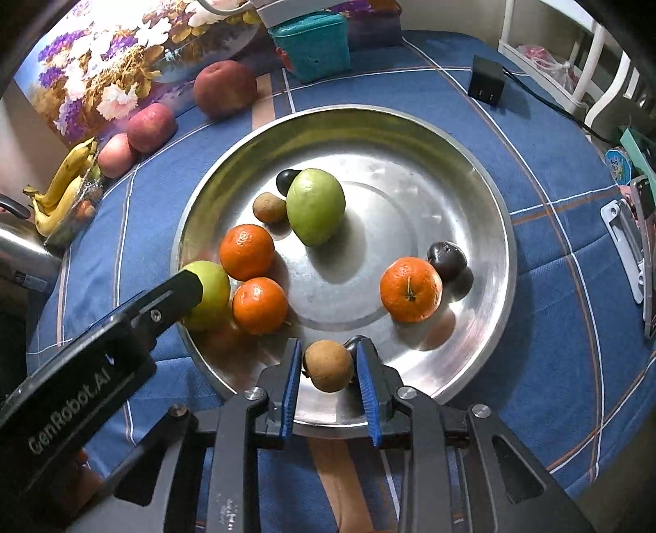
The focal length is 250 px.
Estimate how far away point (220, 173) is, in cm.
17.6
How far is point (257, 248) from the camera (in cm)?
15.2
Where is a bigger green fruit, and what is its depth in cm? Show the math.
Position in the image: (315, 197)
Opposite edges: (286, 207), (345, 207)
Size in the image = 345 - 286 = 59 px
Actual size: about 3.6 cm
Depth = focal length * actual size / size in the image = 250 * 3.6 / 59 = 15.3 cm
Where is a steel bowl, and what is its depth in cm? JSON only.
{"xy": [415, 187], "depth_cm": 17.0}
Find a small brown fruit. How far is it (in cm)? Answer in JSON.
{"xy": [329, 363], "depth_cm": 11.1}
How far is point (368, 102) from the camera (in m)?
0.203
